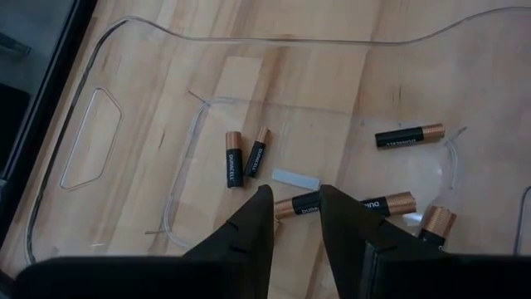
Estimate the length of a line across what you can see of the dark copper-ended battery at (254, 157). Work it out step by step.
Real size ≈ 4.4 cm
Opposite edges: (248, 176), (266, 128)
Apparent size = √((266 − 248)² + (176 − 128)²) = 51 px
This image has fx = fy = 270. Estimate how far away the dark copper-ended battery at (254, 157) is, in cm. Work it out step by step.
Depth = focal length × real size / apparent size = 270 × 4.4 / 51 = 23.3 cm
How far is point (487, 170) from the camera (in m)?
0.174
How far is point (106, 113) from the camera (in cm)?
32.4
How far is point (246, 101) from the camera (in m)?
0.254
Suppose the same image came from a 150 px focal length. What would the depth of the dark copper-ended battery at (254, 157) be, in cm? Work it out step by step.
Depth = focal length × real size / apparent size = 150 × 4.4 / 51 = 12.9 cm
